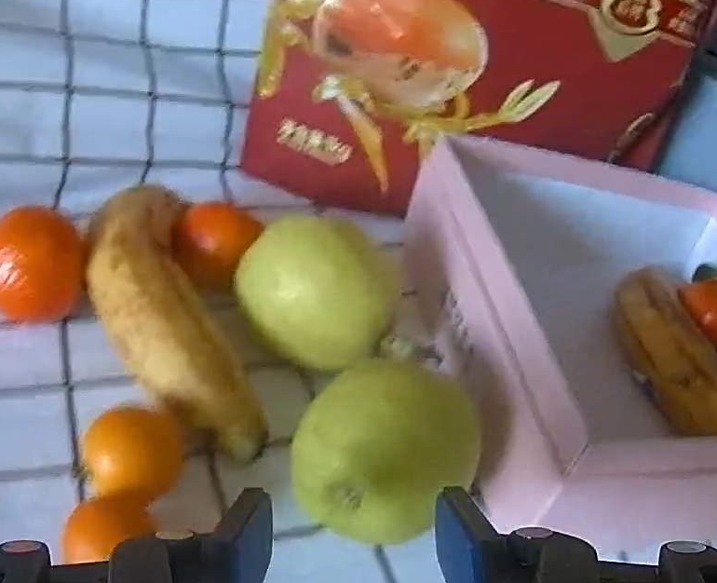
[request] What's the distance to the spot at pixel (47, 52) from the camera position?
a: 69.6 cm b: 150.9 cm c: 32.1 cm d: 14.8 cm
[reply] c
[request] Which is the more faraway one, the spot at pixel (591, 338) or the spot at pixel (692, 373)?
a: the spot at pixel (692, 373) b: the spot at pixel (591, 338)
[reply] b
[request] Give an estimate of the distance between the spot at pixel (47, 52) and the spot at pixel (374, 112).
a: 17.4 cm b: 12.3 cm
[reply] a
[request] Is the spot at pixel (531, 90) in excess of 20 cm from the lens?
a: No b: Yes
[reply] b
